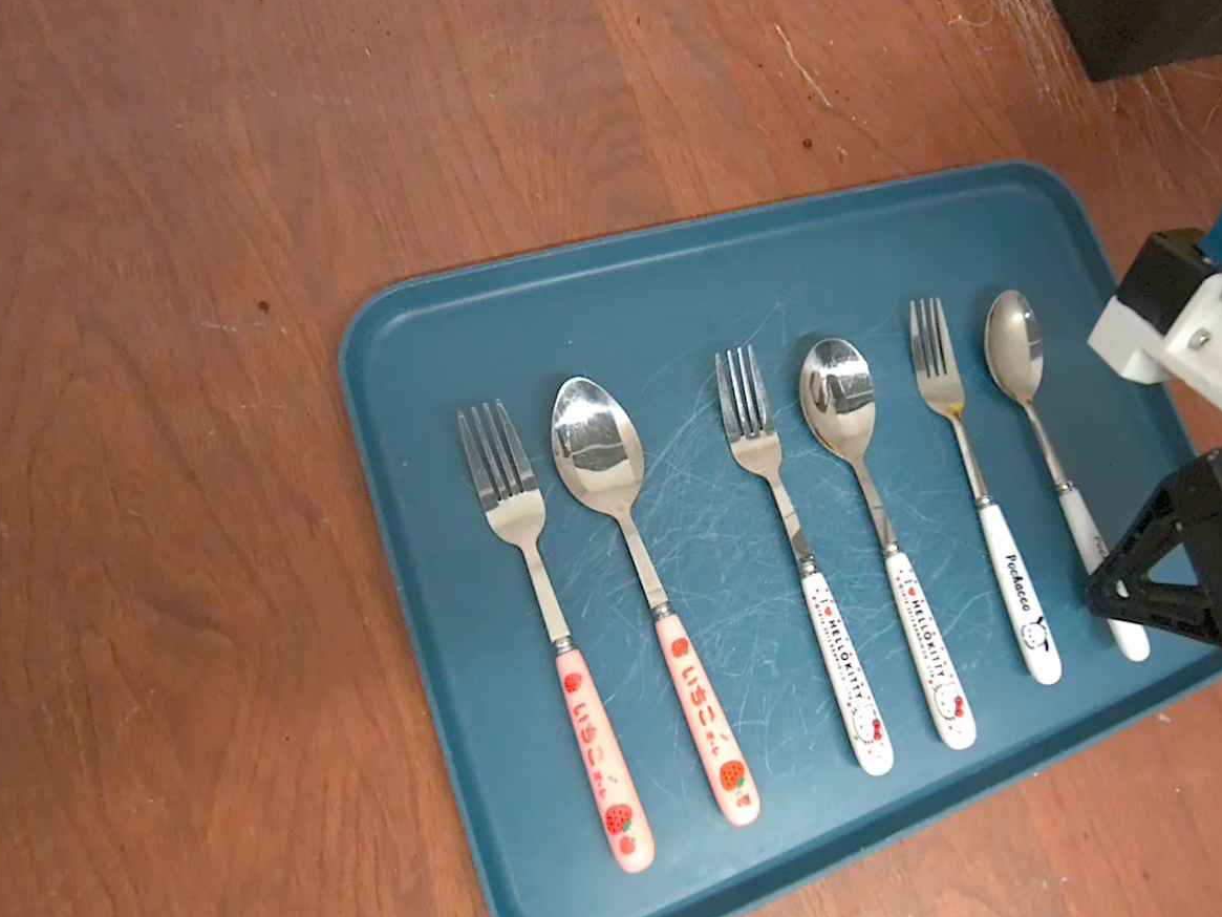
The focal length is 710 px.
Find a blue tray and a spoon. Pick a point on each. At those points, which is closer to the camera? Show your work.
Blue tray: at (622, 312), depth ≈ 32.3 cm
Spoon: at (594, 439), depth ≈ 28.9 cm
Compare the depths: 28.9 < 32.3
Answer: spoon
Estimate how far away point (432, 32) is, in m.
0.338
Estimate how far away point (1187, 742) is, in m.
0.340
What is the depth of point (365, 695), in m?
0.269
